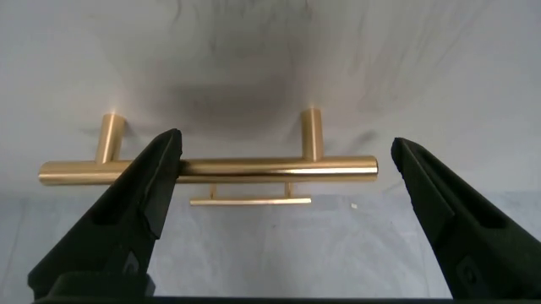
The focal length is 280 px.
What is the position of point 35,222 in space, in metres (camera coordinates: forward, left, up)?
(0.523, 0.443, -0.135)

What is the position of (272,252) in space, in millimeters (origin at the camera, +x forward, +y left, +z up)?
(489, -8, -178)

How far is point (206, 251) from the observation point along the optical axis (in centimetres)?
49.5

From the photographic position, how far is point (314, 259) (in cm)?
48.2

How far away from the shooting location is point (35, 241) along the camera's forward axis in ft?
1.683

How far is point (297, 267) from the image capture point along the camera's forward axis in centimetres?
48.0

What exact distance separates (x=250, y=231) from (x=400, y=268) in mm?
267

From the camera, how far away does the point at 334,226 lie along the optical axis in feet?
1.628

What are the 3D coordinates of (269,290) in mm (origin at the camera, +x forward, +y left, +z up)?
(467, -2, -237)

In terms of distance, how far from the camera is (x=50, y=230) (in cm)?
51.8

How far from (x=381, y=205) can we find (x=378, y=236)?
0.055 m

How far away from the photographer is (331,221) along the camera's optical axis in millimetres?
499

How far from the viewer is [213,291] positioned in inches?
18.46

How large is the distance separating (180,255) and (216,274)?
74 mm

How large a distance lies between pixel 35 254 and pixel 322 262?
52.4 centimetres

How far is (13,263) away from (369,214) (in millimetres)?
657

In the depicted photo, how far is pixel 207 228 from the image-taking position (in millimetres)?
506

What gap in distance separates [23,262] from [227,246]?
37.8 cm
